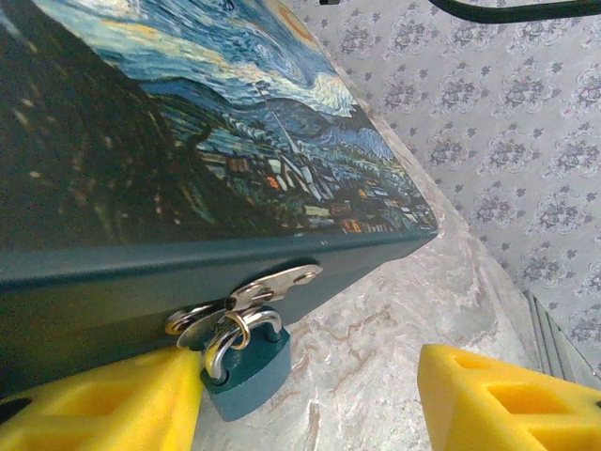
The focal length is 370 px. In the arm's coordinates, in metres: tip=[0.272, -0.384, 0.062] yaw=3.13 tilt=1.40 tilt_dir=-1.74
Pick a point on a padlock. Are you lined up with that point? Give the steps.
Padlock: at (242, 378)
Where the gripper would land if it went straight down: (282, 381)
Offset right in the image ≈ -0.014 m
Offset up in the image ≈ -0.005 m
Image right, in the arm's axes = (cos(yaw), sin(yaw)) = (cos(3.13), sin(3.13)) = (-1.000, 0.012)
Image up, in the arm's axes = (-sin(yaw), cos(yaw)) = (-0.012, -1.000)
Move = offset right × image right + offset up × image up = -0.014 × (-1.000, 0.012) + (-0.005) × (-0.012, -1.000) = (0.014, 0.005) m
New position = tip + move = (0.272, -0.384) + (0.014, 0.005) = (0.286, -0.379) m
Distance to move = √(0.014² + 0.005²) = 0.015 m
Lined up (within 0.02 m)? 0.015 < 0.02, so yes
